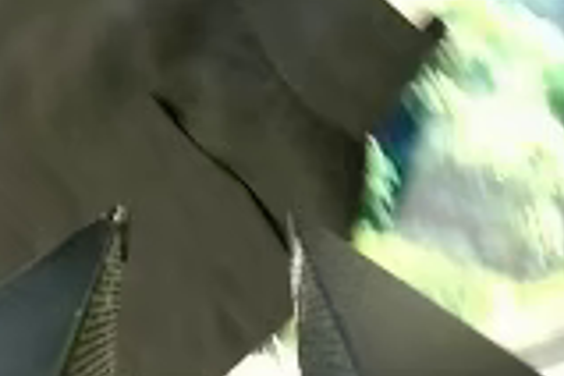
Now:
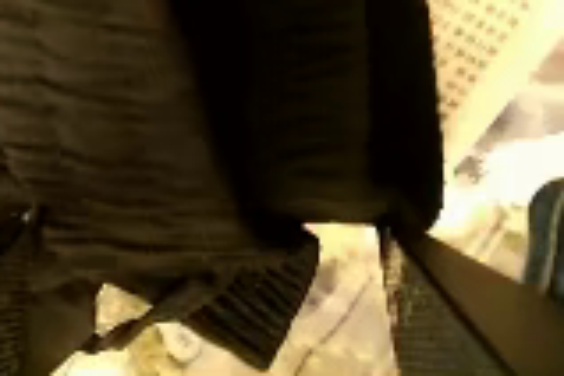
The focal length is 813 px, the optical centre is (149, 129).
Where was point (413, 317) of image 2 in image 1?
on the gripper
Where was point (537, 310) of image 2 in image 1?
on the gripper
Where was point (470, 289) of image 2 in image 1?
on the gripper
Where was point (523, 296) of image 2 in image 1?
on the gripper
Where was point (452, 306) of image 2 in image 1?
on the gripper
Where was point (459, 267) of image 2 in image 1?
on the gripper
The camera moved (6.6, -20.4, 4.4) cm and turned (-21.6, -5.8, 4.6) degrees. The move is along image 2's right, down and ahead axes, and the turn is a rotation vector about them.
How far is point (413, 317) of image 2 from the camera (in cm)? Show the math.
In image 1: it moves with the camera, so can't triangulate
Depth ≈ 15.8 cm
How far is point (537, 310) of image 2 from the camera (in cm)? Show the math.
In image 1: it moves with the camera, so can't triangulate
Depth ≈ 12.4 cm
